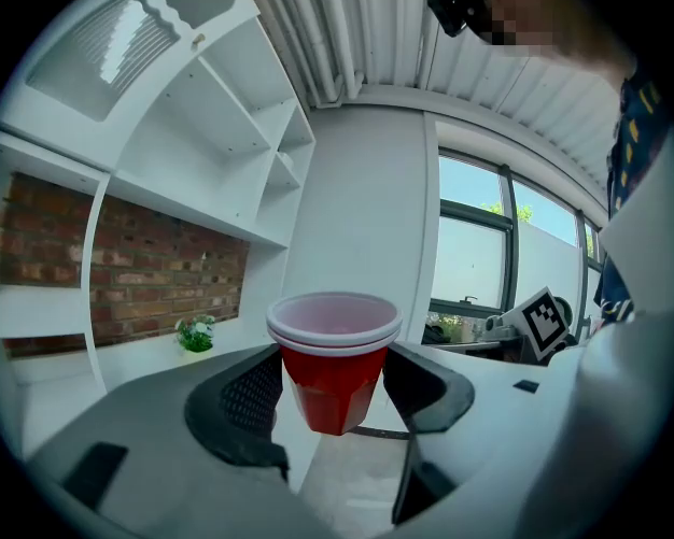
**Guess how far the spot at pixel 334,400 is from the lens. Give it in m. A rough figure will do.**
0.07

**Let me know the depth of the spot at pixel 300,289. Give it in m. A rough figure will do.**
1.07

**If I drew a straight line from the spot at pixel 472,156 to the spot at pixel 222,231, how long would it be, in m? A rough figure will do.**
2.25

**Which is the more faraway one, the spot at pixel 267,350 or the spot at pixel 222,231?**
spot at pixel 222,231

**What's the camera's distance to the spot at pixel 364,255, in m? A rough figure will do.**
1.02

